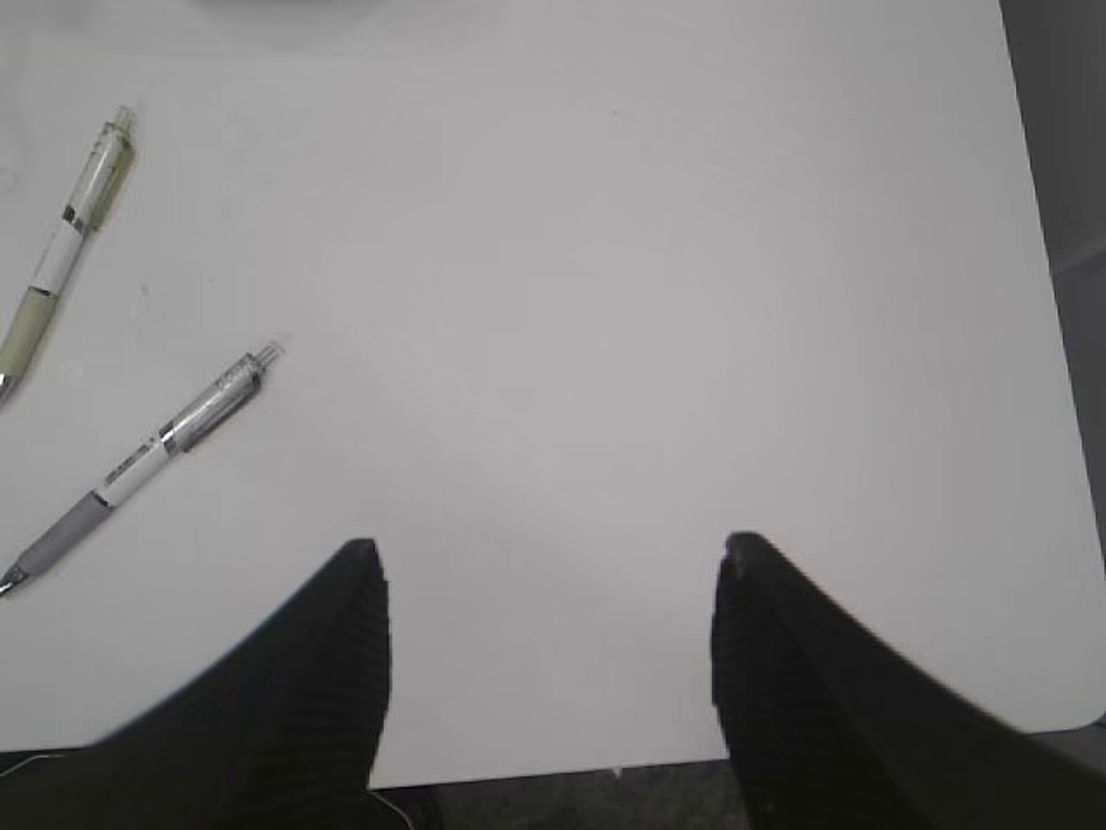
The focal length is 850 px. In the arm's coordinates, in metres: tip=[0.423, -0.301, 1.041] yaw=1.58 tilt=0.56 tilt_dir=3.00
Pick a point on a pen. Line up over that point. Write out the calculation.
Pen: pixel (239, 381)
Spot straight below the gripper: (480, 513)
Error right in the picture: about -0.105 m
Error up in the picture: about 0.058 m
Picture right, in the arm's axes = (cos(yaw), sin(yaw)) = (cos(1.58), sin(1.58)) = (-0.009, 1.000)
Picture up, in the arm's axes = (-sin(yaw), cos(yaw)) = (-1.000, -0.009)
Move = error right * picture right + error up * picture up = -0.105 * (-0.009, 1.000) + 0.058 * (-1.000, -0.009) = (-0.057, -0.106) m
New position = tip + move = (0.423, -0.301) + (-0.057, -0.106) = (0.366, -0.407) m
Distance to move = sqrt((-0.057)^2 + (-0.106)^2) = 0.120 m
Lined up already (within 0.02 m)? 0.120 >= 0.02, so no
